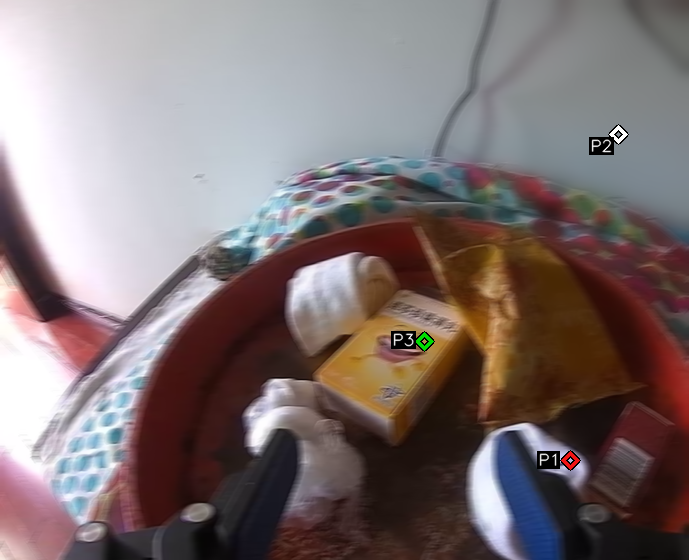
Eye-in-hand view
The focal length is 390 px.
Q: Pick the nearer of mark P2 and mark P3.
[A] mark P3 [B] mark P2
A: [A]
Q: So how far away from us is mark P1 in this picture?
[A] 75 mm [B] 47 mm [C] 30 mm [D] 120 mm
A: [D]
